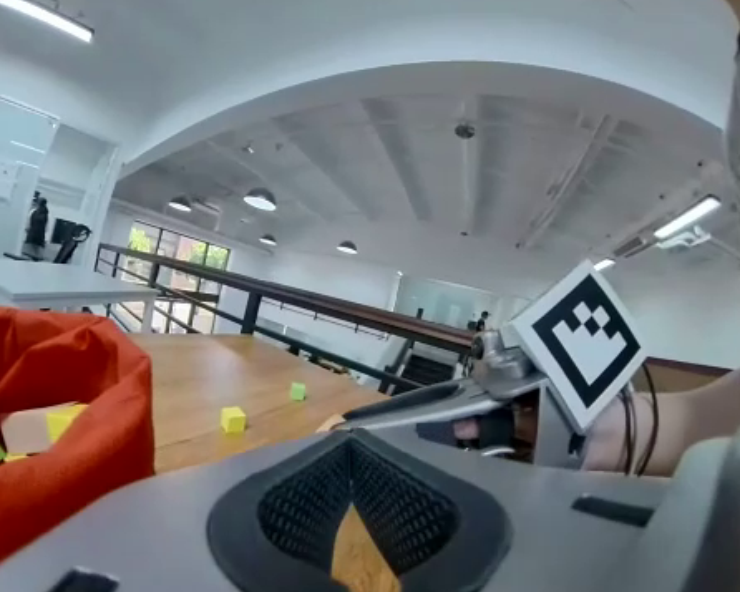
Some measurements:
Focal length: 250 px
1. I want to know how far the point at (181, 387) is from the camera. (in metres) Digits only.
0.402
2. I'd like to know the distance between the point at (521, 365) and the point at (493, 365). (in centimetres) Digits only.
2.1
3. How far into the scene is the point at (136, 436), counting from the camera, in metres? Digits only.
0.062
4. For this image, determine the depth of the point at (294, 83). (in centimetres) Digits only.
119.2
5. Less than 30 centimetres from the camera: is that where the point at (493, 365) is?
yes
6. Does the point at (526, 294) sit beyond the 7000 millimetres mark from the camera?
no
